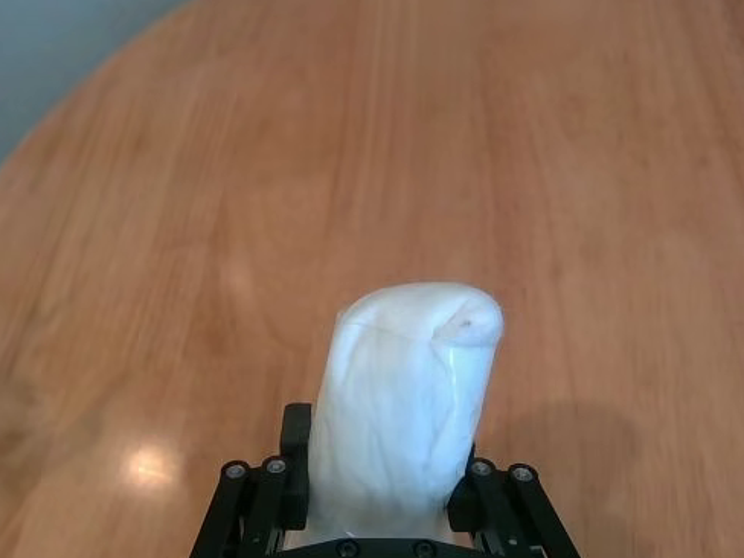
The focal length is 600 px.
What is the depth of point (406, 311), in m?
0.134
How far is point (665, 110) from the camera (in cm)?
26.2
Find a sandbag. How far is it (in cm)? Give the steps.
Position in the image: (403, 378)
Edges: (317, 397), (476, 434)
Span in pixels = √((476 − 317)² + (434 − 397)²) = 163 px
Actual span ≈ 3.8 cm
Depth = focal length × actual span / span in pixels = 600 × 3.8 / 163 = 14.0 cm
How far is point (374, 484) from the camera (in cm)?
13.7
